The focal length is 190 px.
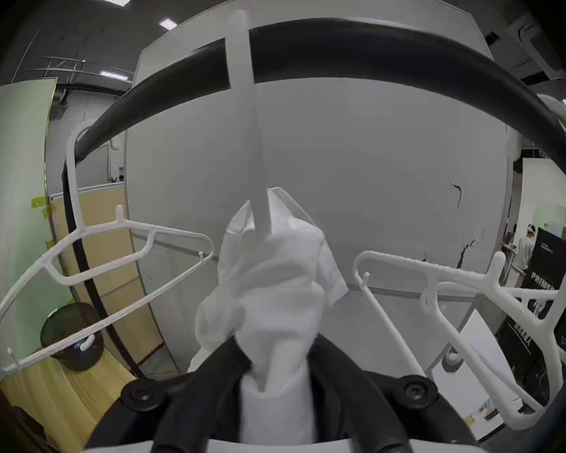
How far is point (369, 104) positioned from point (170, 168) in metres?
0.52

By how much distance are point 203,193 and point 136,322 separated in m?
1.28

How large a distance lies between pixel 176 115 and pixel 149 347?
1586 mm

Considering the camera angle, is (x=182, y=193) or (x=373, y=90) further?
(x=182, y=193)

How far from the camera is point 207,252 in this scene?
475 millimetres

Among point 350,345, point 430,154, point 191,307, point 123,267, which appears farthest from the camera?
point 123,267

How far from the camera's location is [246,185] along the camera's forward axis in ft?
1.28

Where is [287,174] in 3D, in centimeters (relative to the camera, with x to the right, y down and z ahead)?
(0.9, -10.3, 36.3)

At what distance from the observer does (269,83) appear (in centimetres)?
32.9

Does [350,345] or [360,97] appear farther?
[350,345]

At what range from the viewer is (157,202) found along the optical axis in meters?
0.50

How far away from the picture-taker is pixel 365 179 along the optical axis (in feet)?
1.05

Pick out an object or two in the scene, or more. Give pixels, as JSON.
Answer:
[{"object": "white hanger hook", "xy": [246, 117]}]

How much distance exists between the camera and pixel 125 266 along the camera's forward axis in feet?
3.06

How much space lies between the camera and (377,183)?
0.31 meters

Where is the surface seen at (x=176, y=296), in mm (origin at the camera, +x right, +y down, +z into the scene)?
(-387, 252, 581)

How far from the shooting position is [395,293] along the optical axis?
338 mm

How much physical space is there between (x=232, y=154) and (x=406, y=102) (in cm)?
37.4
